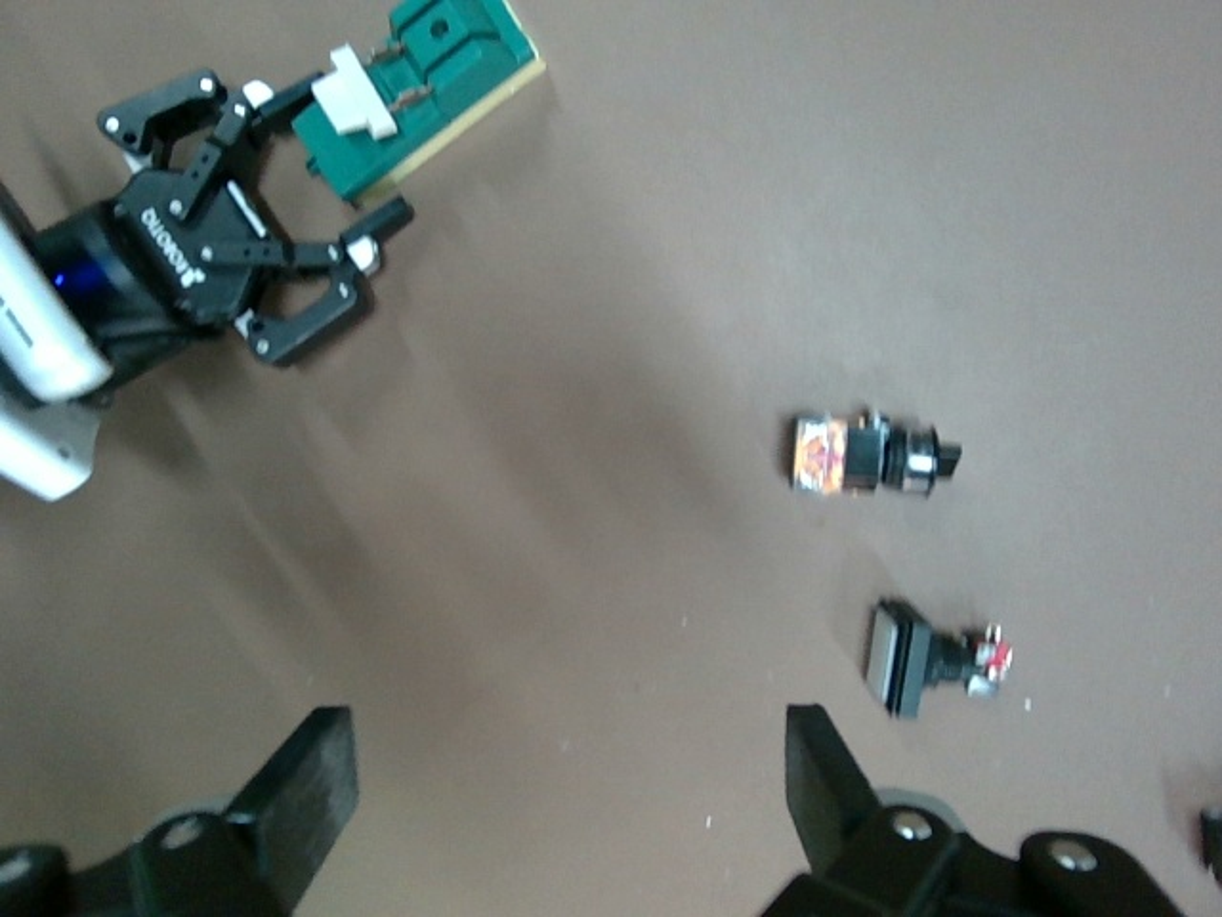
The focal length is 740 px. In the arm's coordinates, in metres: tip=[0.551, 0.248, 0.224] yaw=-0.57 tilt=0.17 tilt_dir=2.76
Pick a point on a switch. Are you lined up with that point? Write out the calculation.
Switch: pixel (354, 96)
Going straight down, the gripper lands at: (664, 508)
Gap right in the picture ≈ -0.135 m
Gap up in the picture ≈ 0.198 m
Picture right, in the arm's axes = (cos(yaw), sin(yaw)) = (cos(-0.57), sin(-0.57)) = (0.842, -0.540)
Picture up, in the arm's axes = (-sin(yaw), cos(yaw)) = (0.540, 0.842)
Move = gap right × picture right + gap up × picture up = -0.135 × (0.842, -0.540) + 0.198 × (0.540, 0.842) = (-0.007, 0.240) m
Target = tip + move = (0.551, 0.248) + (-0.007, 0.240) = (0.544, 0.488) m
Distance to move = √((-0.007)² + 0.240²) = 0.240 m
Lined up (within 0.02 m)? 0.240 ≥ 0.02, so no
